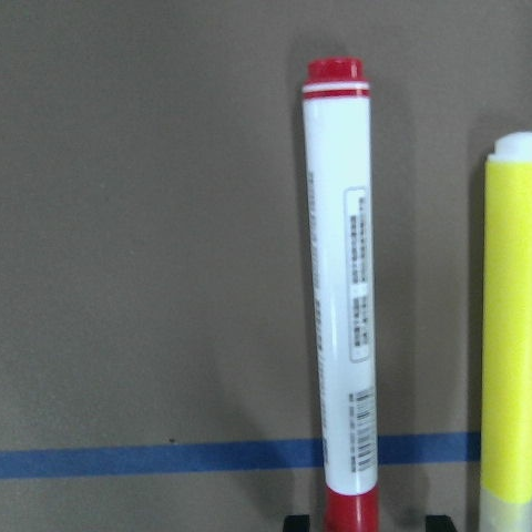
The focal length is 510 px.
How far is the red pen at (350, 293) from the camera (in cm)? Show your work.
True span ≈ 1.5 cm
Edges: (314, 295), (373, 293)
Apparent span = √((373 - 314)² + (295 - 293)²) = 59 px
Depth = focal length × true span / apparent span = 510 × 1.5 / 59 = 13.0 cm
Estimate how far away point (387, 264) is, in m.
0.14
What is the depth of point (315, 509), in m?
0.16
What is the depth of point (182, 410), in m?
0.15
